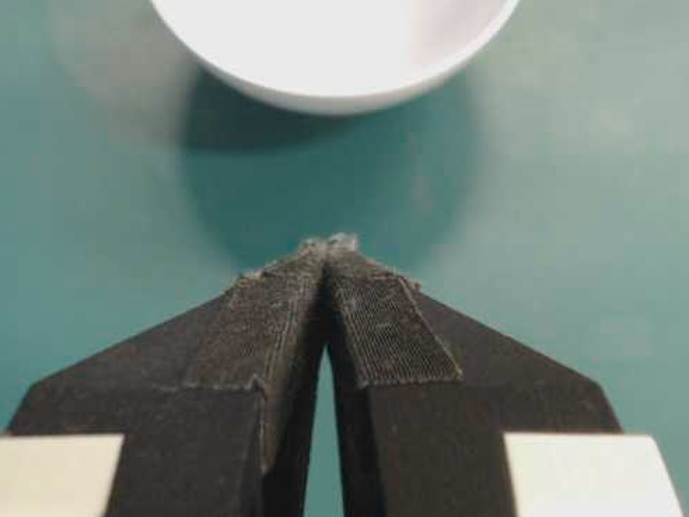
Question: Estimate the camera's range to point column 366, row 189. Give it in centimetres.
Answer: 31.8 centimetres.

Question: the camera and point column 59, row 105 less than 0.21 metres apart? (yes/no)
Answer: no

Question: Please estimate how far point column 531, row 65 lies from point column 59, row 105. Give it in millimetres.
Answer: Close to 184 millimetres.

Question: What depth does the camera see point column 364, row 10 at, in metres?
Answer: I'd say 0.354 metres.

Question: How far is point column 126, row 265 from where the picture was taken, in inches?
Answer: About 11.8 inches from the camera.

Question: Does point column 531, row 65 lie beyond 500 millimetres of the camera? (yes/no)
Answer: no

